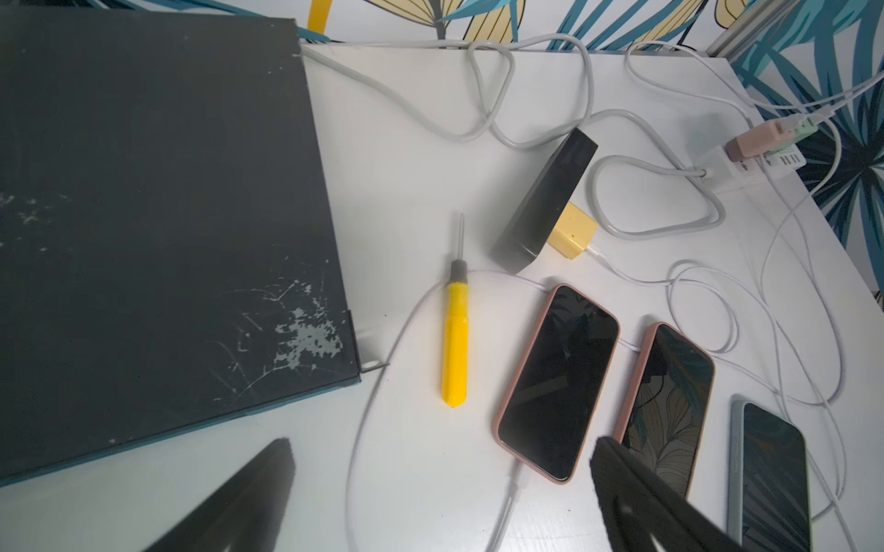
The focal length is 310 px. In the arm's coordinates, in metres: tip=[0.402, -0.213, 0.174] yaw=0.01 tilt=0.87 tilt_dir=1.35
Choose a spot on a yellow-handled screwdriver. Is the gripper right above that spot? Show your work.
Yellow-handled screwdriver: at (458, 290)
Spot straight below the gripper: (387, 421)
Gap right in the picture ≈ 0.052 m
Gap up in the picture ≈ 0.096 m
Picture right, in the arm's axes = (cos(yaw), sin(yaw)) = (cos(0.01), sin(0.01)) = (1.000, 0.010)
Picture up, in the arm's axes = (-sin(yaw), cos(yaw)) = (-0.010, 1.000)
Move = gap right × picture right + gap up × picture up = 0.052 × (1.000, 0.010) + 0.096 × (-0.010, 1.000) = (0.051, 0.097) m
New position = tip + move = (0.402, -0.213) + (0.051, 0.097) = (0.453, -0.116) m
Distance to move = √(0.051² + 0.097²) = 0.110 m
Lined up (within 0.02 m)? 0.110 ≥ 0.02, so no
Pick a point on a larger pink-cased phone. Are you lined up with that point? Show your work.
Larger pink-cased phone: at (548, 303)
Spot straight below the gripper: (387, 421)
Gap right in the picture ≈ 0.140 m
Gap up in the picture ≈ 0.093 m
Picture right, in the arm's axes = (cos(yaw), sin(yaw)) = (cos(0.01), sin(0.01)) = (1.000, 0.010)
Picture up, in the arm's axes = (-sin(yaw), cos(yaw)) = (-0.010, 1.000)
Move = gap right × picture right + gap up × picture up = 0.140 × (1.000, 0.010) + 0.093 × (-0.010, 1.000) = (0.139, 0.094) m
New position = tip + move = (0.402, -0.213) + (0.139, 0.094) = (0.541, -0.119) m
Distance to move = √(0.139² + 0.094²) = 0.168 m
Lined up (within 0.02 m)? 0.168 ≥ 0.02, so no
